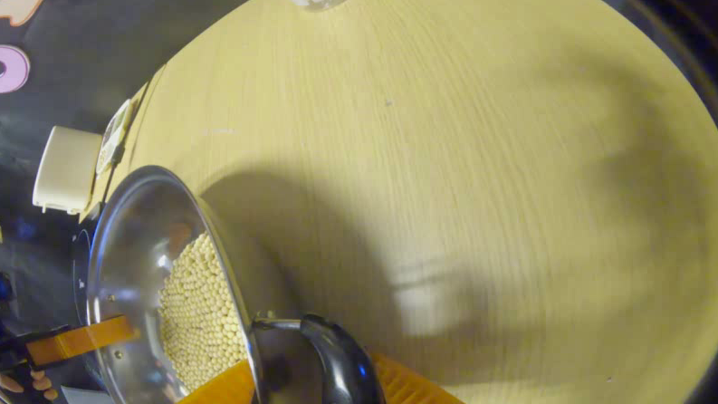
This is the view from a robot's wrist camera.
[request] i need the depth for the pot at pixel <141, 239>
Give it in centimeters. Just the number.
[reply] 20.7
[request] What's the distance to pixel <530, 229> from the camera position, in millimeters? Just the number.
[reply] 127
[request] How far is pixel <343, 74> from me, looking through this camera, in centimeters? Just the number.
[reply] 20.1
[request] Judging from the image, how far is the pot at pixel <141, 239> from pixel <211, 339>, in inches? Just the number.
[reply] 4.8
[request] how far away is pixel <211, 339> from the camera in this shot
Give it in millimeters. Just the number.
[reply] 185
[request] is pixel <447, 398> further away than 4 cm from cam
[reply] Yes.
